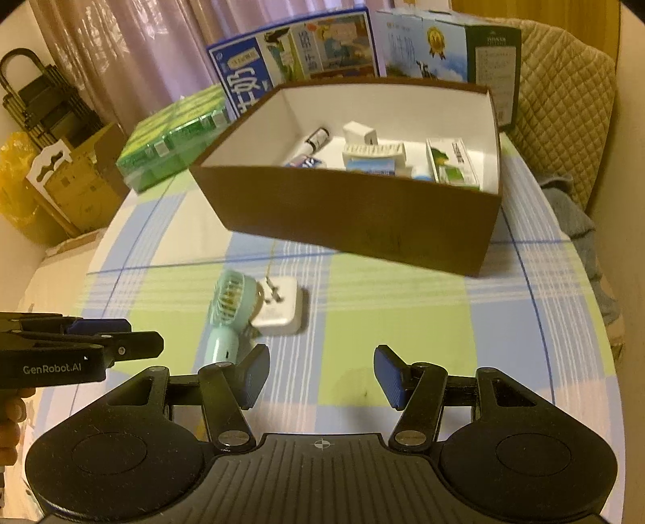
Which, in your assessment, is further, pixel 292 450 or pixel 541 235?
pixel 541 235

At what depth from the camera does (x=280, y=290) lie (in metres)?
0.306

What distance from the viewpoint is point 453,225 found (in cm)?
24.4

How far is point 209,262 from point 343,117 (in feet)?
1.038

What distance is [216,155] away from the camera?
1.183 feet

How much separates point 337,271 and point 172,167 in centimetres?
45.0

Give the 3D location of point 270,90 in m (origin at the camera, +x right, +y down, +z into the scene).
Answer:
(-0.093, -0.337, 0.458)

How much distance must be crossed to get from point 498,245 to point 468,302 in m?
0.089

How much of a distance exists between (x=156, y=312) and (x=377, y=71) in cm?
50.9

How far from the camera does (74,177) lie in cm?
88.0

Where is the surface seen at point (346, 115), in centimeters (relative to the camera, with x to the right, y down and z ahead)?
(4.0, -26.9, 44.7)

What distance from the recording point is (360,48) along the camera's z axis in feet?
1.244

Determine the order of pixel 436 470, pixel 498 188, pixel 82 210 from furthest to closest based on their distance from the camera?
pixel 82 210 → pixel 498 188 → pixel 436 470

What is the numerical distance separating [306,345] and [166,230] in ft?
1.103

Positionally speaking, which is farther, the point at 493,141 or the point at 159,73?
the point at 159,73

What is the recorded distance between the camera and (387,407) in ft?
0.793

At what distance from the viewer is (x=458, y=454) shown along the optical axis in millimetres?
49

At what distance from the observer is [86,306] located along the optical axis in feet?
1.353

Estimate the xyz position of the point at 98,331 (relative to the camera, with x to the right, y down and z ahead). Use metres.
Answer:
(-0.170, 0.041, 0.181)

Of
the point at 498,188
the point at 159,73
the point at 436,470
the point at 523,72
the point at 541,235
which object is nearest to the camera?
the point at 436,470

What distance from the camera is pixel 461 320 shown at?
270 mm

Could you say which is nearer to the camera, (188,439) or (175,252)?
(188,439)

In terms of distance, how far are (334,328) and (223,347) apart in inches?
4.39
